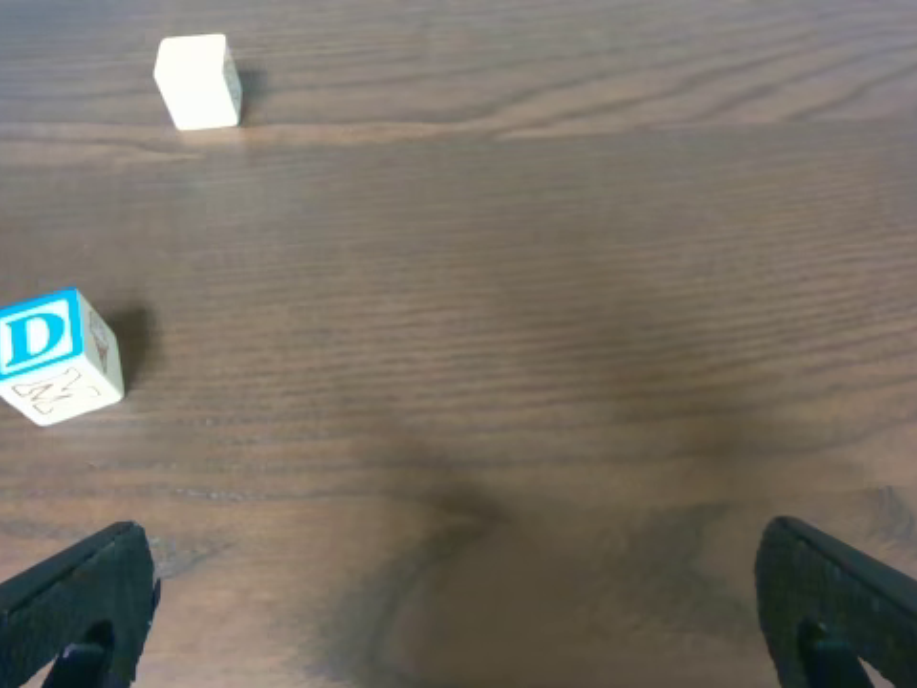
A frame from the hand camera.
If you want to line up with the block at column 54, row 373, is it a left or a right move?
My answer: left.
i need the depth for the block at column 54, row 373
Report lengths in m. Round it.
Looks like 0.19 meters.
